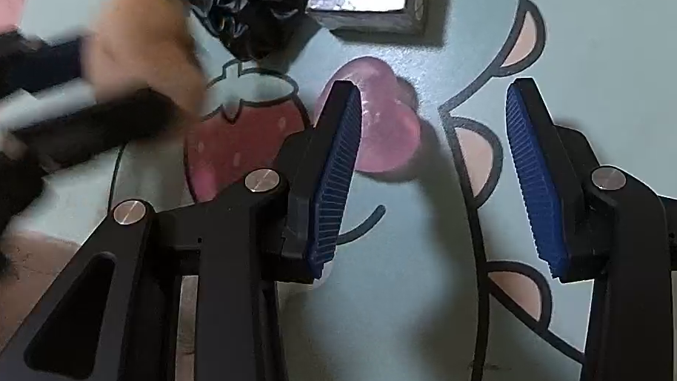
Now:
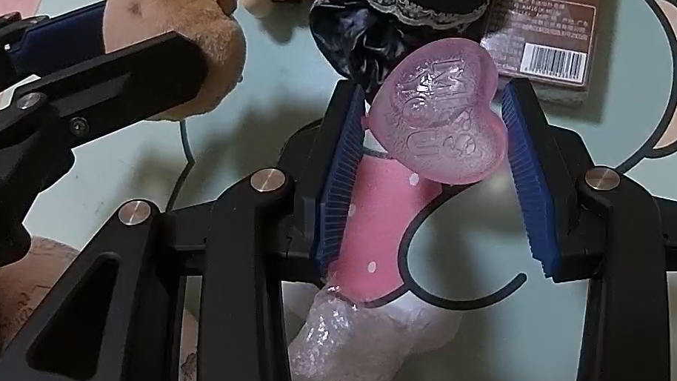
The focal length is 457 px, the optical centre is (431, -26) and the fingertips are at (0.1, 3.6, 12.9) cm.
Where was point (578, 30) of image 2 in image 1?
out of view
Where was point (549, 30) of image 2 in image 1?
out of view
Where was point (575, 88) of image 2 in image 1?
[395, 11]
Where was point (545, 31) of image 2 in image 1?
out of view
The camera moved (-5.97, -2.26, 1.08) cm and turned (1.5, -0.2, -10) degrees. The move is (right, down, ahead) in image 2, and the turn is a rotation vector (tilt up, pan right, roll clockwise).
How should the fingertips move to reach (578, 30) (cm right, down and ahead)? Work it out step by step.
Match in image 1: out of view, so can't triangulate
Estimated depth: about 14.7 cm
Right of the camera: about 4.9 cm
Down from the camera: about 1.9 cm
From the fingertips = (right, down, depth) - fingertips = (4.9, 1.9, 14.7) - (0.1, 3.6, 12.9) = (4.8, -1.7, 1.8) cm
Between the fingers? no
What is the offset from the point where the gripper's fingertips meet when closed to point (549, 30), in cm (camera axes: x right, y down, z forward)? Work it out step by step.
Match in image 1: out of view, so can't triangulate
Estimated depth: about 14.9 cm
Right of the camera: about 4.0 cm
Down from the camera: about 1.9 cm
From the fingertips = (right, down, depth) - fingertips = (4.0, 1.9, 14.9) - (0.1, 3.6, 12.9) = (3.9, -1.7, 2.0) cm
Between the fingers? no
